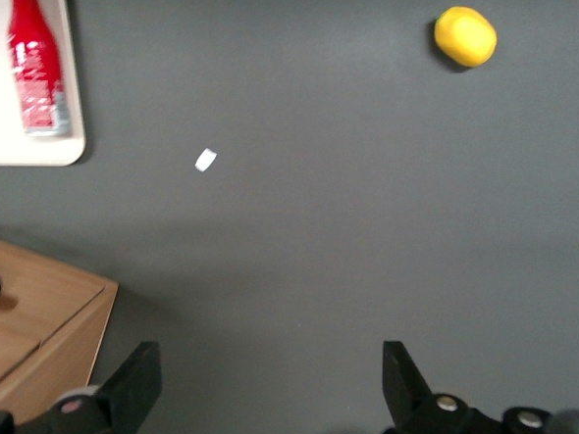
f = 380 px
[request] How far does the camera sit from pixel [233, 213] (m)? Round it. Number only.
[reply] 0.55
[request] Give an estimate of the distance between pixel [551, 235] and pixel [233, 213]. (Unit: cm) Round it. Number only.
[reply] 48
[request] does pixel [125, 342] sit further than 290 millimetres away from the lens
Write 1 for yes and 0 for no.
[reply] 1
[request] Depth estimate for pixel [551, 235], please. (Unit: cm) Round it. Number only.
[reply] 57
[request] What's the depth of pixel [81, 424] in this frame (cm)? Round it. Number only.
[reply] 9
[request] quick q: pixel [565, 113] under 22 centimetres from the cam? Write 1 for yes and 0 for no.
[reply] 0
